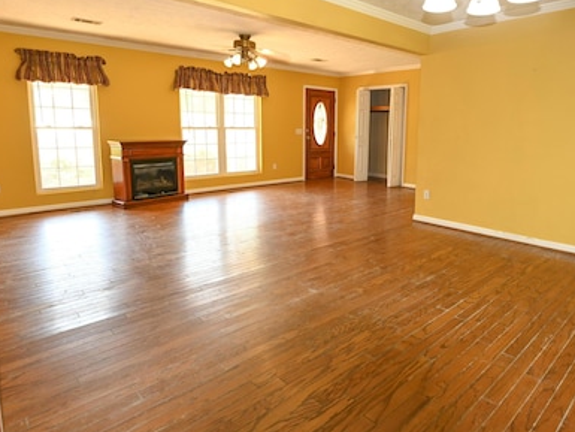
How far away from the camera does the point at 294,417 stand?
1840 mm

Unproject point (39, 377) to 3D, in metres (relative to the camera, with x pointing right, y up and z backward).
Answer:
(-1.25, -0.82, -2.27)

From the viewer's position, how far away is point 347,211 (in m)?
5.66

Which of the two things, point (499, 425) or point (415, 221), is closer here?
point (499, 425)

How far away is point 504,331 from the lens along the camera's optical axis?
2383 mm

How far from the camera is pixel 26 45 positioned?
5.38m

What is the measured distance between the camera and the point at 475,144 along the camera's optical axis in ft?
13.8

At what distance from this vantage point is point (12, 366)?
236 cm

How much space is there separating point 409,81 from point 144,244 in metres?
5.68

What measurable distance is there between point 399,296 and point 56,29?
5565 millimetres

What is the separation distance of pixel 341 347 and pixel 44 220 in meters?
4.74

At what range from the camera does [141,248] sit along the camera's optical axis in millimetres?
4229

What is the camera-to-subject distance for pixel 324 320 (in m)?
2.64

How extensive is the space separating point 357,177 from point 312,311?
6.05 metres

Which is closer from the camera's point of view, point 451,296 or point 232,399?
point 232,399

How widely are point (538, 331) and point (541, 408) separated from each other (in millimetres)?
761

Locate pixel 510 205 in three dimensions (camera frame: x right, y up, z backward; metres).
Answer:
(2.55, 0.12, -4.02)

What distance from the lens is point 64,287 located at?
3.35 m

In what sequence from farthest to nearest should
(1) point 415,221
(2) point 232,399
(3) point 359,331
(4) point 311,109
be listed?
1. (4) point 311,109
2. (1) point 415,221
3. (3) point 359,331
4. (2) point 232,399

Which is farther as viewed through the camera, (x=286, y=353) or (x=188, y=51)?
(x=188, y=51)

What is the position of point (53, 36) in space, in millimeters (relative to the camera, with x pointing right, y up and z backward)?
(-3175, 2500, -5474)

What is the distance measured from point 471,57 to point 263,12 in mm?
2571

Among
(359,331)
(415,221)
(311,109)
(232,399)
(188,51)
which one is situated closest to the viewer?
(232,399)
